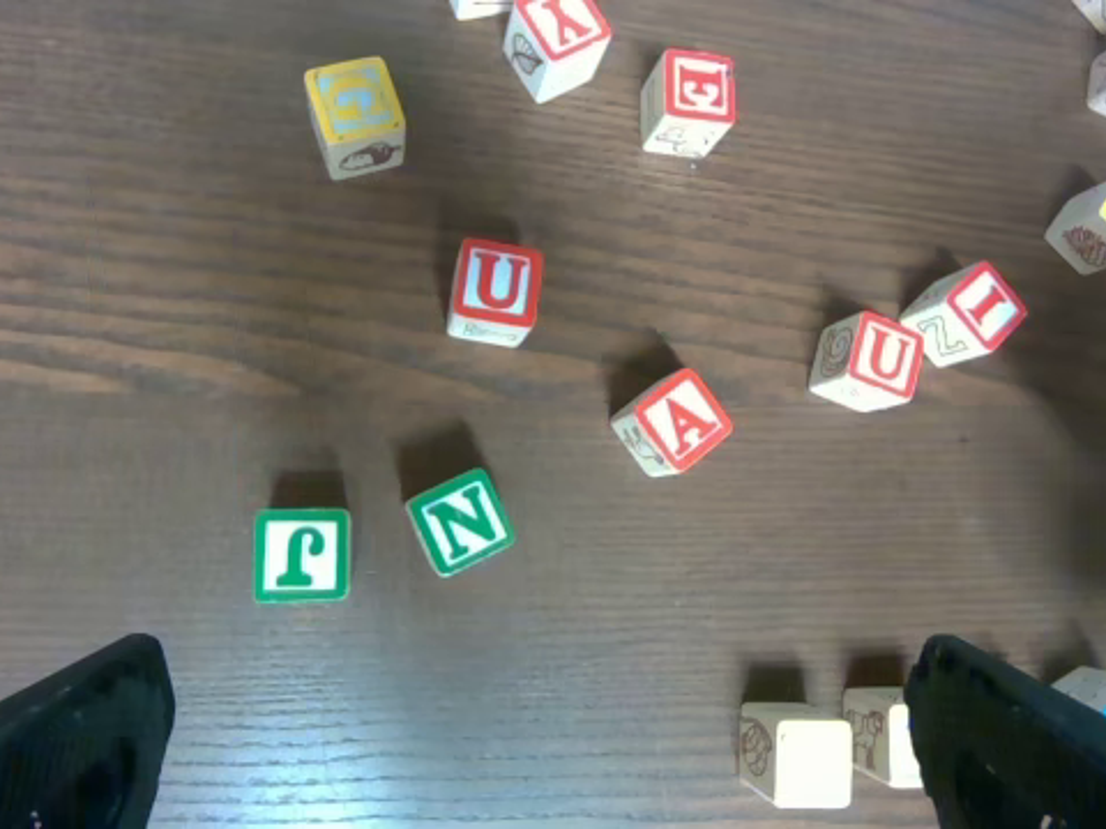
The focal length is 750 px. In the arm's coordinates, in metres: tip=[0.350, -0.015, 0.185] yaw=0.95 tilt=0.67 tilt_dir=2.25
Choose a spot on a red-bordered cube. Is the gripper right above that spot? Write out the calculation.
Red-bordered cube: at (867, 358)
Going straight down, the gripper lands at: (420, 593)
Error right in the picture ~ 0.172 m
Error up in the picture ~ 0.093 m
Picture right, in the arm's axes = (cos(yaw), sin(yaw)) = (cos(0.95), sin(0.95)) = (0.582, 0.813)
Picture up, in the arm's axes = (-sin(yaw), cos(yaw)) = (-0.813, 0.582)
Move = error right * picture right + error up * picture up = 0.172 * (0.582, 0.813) + 0.093 * (-0.813, 0.582) = (0.024, 0.194) m
Target = tip + move = (0.350, -0.015) + (0.024, 0.194) = (0.374, 0.179) m
Length of the move = sqrt(0.024**2 + 0.194**2) = 0.195 m
Lined up (within 0.02 m)? 0.195 >= 0.02, so no
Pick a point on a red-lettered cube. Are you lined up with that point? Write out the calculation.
Red-lettered cube: at (673, 424)
Going straight down, the gripper lands at: (420, 593)
Error right in the picture ~ 0.089 m
Error up in the picture ~ 0.063 m
Picture right, in the arm's axes = (cos(yaw), sin(yaw)) = (cos(0.95), sin(0.95)) = (0.582, 0.813)
Picture up, in the arm's axes = (-sin(yaw), cos(yaw)) = (-0.813, 0.582)
Move = error right * picture right + error up * picture up = 0.089 * (0.582, 0.813) + 0.063 * (-0.813, 0.582) = (0.001, 0.109) m
Target = tip + move = (0.350, -0.015) + (0.001, 0.109) = (0.351, 0.094) m
Length of the move = sqrt(0.001**2 + 0.109**2) = 0.109 m
Lined up (within 0.02 m)? 0.109 >= 0.02, so no
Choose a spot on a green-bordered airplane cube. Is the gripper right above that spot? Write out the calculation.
Green-bordered airplane cube: at (459, 516)
Going straight down, the gripper lands at: (420, 593)
Error right in the picture ~ 0.010 m
Error up in the picture ~ 0.028 m
Picture right, in the arm's axes = (cos(yaw), sin(yaw)) = (cos(0.95), sin(0.95)) = (0.582, 0.813)
Picture up, in the arm's axes = (-sin(yaw), cos(yaw)) = (-0.813, 0.582)
Move = error right * picture right + error up * picture up = 0.010 * (0.582, 0.813) + 0.028 * (-0.813, 0.582) = (-0.017, 0.024) m
Target = tip + move = (0.350, -0.015) + (-0.017, 0.024) = (0.333, 0.009) m
Length of the move = sqrt((-0.017)**2 + 0.024**2) = 0.029 m
Lined up (within 0.02 m)? 0.029 >= 0.02, so no
